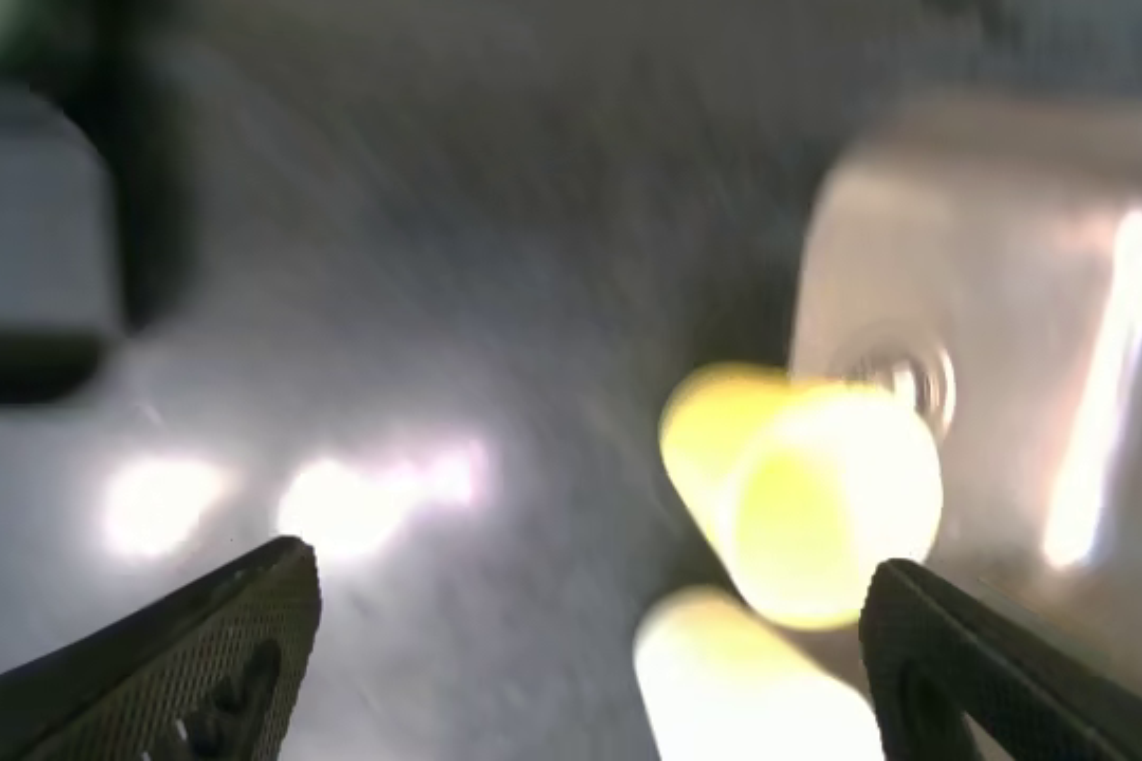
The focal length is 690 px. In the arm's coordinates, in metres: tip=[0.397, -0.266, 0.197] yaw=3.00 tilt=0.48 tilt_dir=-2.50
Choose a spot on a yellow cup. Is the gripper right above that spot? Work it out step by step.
Yellow cup: pixel (832, 466)
Going straight down, the gripper lands at: (426, 416)
Error right in the picture ≈ 0.135 m
Error up in the picture ≈ -0.013 m
Picture right, in the arm's axes = (cos(yaw), sin(yaw)) = (cos(3.00), sin(3.00)) = (-0.990, 0.141)
Picture up, in the arm's axes = (-sin(yaw), cos(yaw)) = (-0.141, -0.990)
Move = error right × picture right + error up × picture up = 0.135 × (-0.990, 0.141) + (-0.013) × (-0.141, -0.990) = (-0.132, 0.032) m
Target = tip + move = (0.397, -0.266) + (-0.132, 0.032) = (0.265, -0.234) m
Length of the move = √((-0.132)² + 0.032²) = 0.136 m
Lined up (within 0.02 m)? 0.136 ≥ 0.02, so no
